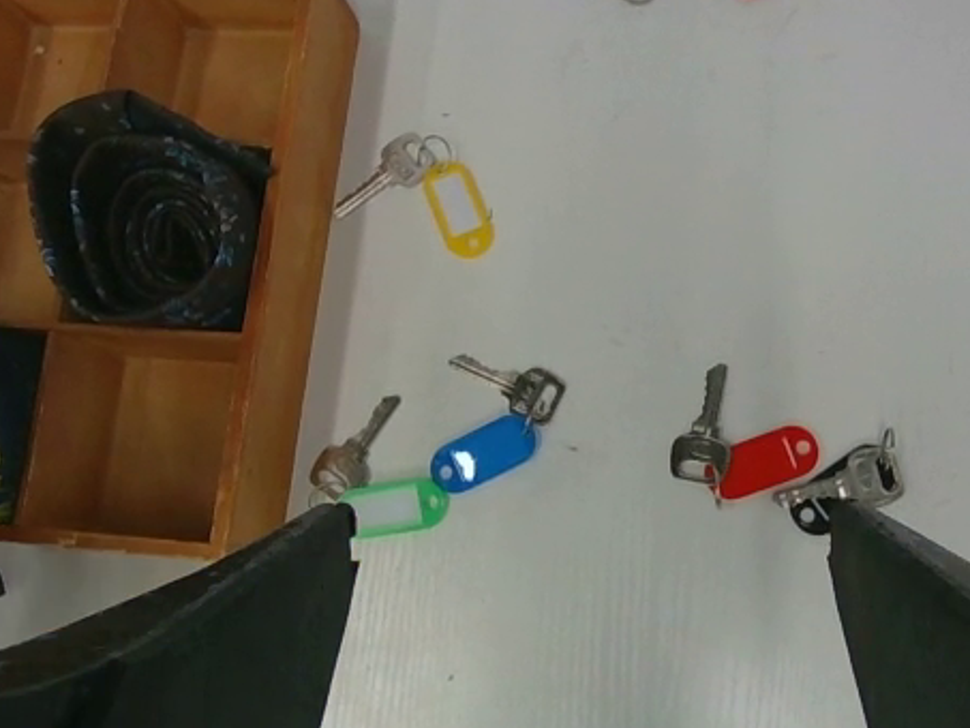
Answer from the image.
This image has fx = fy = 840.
If a line-scan sensor read this frame column by column starting from the left edge, which would it capture first, the green tag @ <410, 506> or the red-tagged key @ <776, 459>? Answer in JSON.
=> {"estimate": "the green tag"}
Along the camera's left-right direction, which way would the red-tagged key @ <776, 459> have to move to get farther from the green tag @ <410, 506>: left or right? Answer in JSON.
=> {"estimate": "right"}
